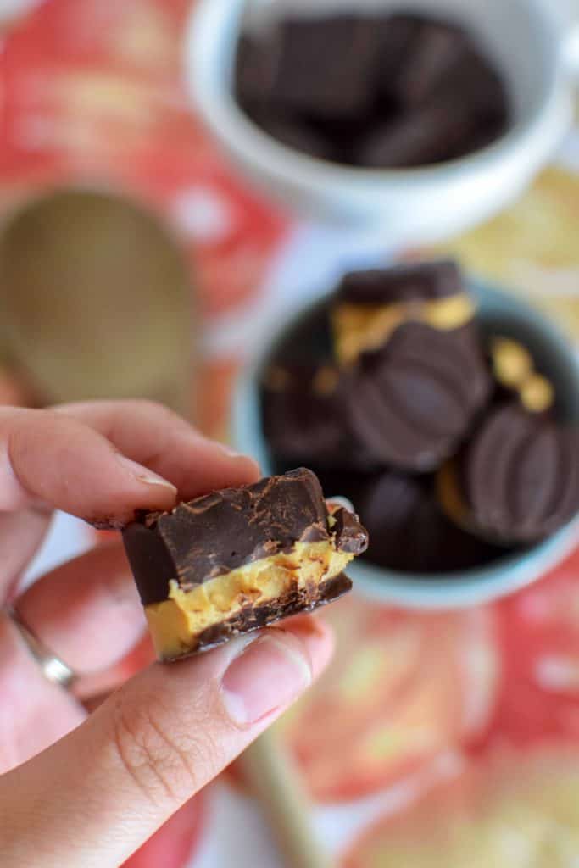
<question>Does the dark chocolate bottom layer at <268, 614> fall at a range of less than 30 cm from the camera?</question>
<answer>Yes.</answer>
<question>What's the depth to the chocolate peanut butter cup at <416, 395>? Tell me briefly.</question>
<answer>I'd estimate 25.7 cm.</answer>
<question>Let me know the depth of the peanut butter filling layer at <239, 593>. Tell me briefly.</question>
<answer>Roughly 16.9 cm from the viewpoint.</answer>
